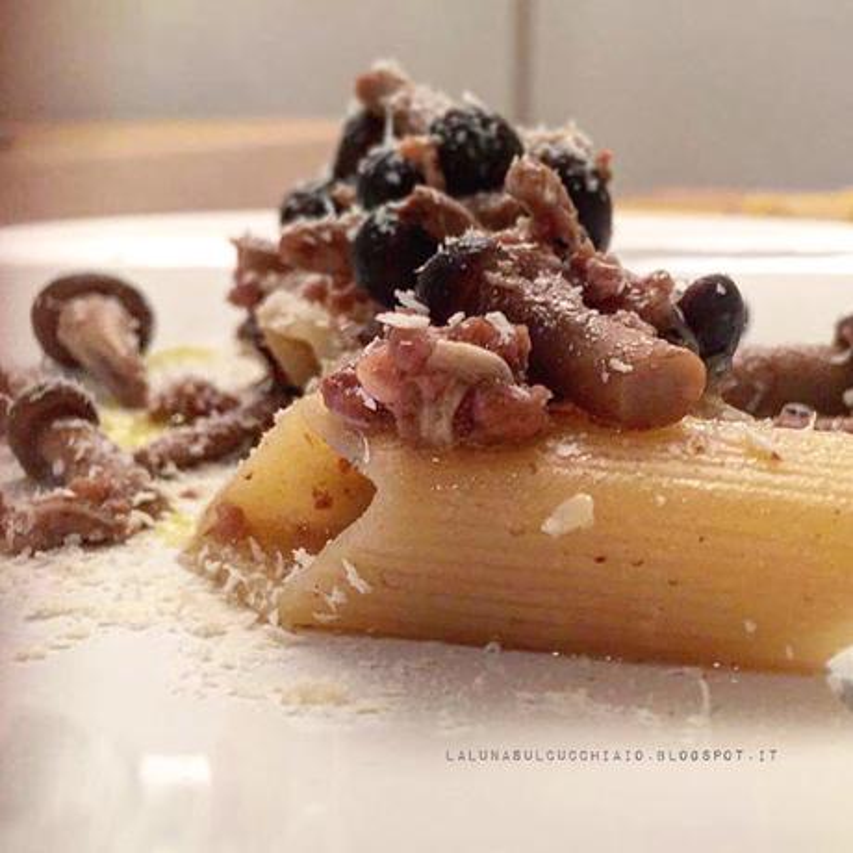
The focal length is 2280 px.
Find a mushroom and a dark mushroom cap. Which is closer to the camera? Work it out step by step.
Mushroom: at (568, 332), depth: about 15.8 cm
Dark mushroom cap: at (78, 290), depth: about 23.1 cm
Compare the depths: 15.8 < 23.1
Answer: mushroom
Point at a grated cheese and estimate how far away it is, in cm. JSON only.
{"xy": [572, 516], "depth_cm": 14.9}
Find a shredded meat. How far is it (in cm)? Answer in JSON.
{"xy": [444, 384], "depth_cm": 15.2}
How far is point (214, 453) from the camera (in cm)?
19.8
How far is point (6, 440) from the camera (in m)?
0.190
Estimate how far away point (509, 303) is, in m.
0.162
